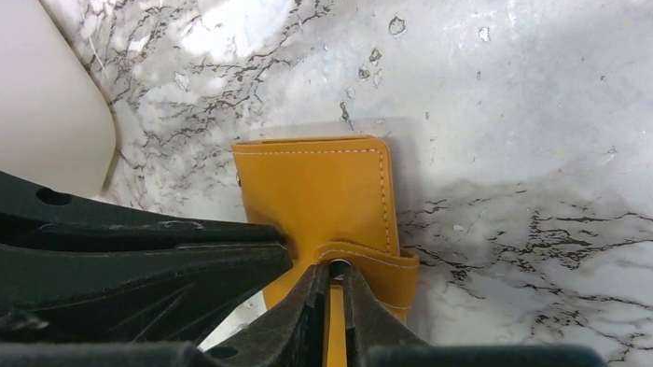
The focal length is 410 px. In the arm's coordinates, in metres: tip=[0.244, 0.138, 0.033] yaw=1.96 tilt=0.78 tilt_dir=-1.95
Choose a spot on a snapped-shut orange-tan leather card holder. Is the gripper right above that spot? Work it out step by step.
Snapped-shut orange-tan leather card holder: at (316, 180)
Where the gripper would land: (369, 252)
Gap right in the image ≈ -0.018 m
Gap up in the image ≈ 0.030 m
Image right, in the arm's axes = (cos(yaw), sin(yaw)) = (cos(1.96), sin(1.96)) = (-0.379, 0.925)
Image up, in the arm's axes = (-sin(yaw), cos(yaw)) = (-0.925, -0.379)
Move = gap right × image right + gap up × image up = -0.018 × (-0.379, 0.925) + 0.030 × (-0.925, -0.379) = (-0.021, -0.028) m
New position = tip + move = (0.244, 0.138) + (-0.021, -0.028) = (0.223, 0.110) m
Distance to move = √((-0.021)² + (-0.028)²) = 0.035 m
Lined up (within 0.02 m)? 0.035 ≥ 0.02, so no
